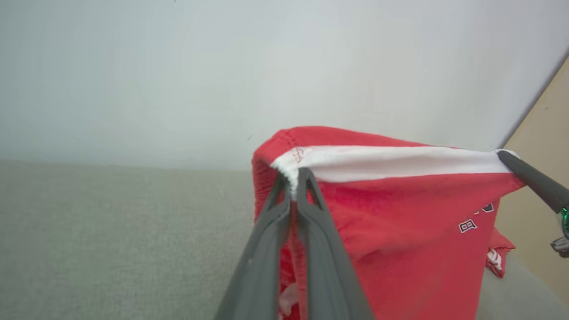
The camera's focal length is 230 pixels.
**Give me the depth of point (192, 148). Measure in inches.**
19.4

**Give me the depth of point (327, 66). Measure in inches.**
20.0

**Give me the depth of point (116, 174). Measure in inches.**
11.9

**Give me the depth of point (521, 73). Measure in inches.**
31.5

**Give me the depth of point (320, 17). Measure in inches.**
17.6

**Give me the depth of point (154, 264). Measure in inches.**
8.4

